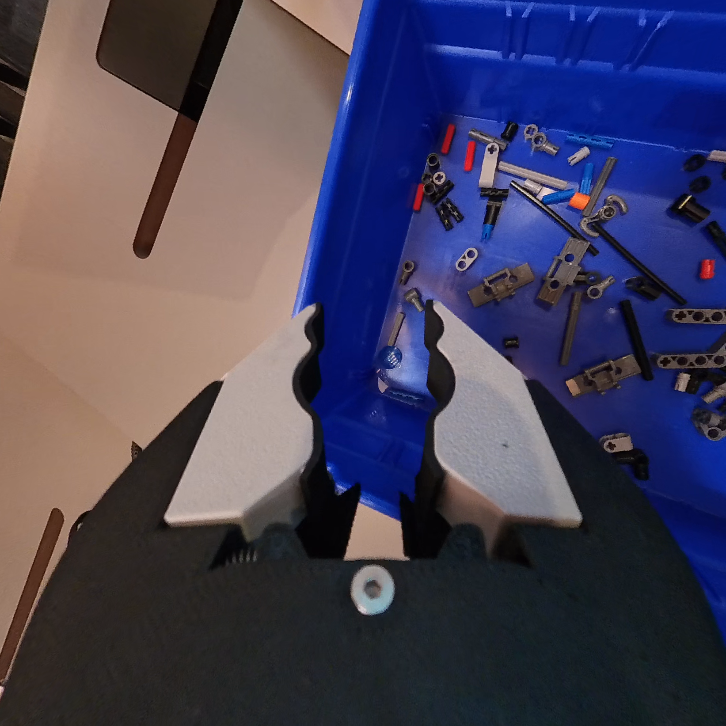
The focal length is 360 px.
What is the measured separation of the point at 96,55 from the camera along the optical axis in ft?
0.922

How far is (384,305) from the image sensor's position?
0.764 ft

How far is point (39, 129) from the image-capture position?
1.025 ft

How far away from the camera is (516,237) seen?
206 mm

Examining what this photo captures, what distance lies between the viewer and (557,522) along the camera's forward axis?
0.062 metres

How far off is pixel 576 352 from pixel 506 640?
0.652 ft

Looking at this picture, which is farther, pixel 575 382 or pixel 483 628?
pixel 575 382

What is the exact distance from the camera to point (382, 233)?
0.193m

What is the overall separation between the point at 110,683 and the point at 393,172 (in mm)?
197

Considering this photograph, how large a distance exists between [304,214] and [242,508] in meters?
0.227

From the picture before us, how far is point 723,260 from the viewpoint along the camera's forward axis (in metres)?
0.176

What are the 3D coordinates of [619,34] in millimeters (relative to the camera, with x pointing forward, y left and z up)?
(124, -98, 125)

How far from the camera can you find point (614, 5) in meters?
0.114

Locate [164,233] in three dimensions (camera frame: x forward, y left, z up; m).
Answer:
(0.289, 0.160, 0.106)

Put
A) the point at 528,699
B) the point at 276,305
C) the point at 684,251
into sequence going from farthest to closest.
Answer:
the point at 276,305, the point at 684,251, the point at 528,699

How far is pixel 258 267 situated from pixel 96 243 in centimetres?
16.4

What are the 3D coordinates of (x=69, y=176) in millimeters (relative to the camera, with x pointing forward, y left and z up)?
(311, 255, 165)

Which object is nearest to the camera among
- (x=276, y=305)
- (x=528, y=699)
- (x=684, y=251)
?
(x=528, y=699)

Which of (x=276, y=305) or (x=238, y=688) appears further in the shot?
(x=276, y=305)

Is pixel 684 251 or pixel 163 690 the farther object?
pixel 684 251

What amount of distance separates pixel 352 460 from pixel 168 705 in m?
0.135

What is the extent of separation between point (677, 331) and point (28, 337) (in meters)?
0.529

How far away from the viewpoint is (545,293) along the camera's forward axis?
202 millimetres
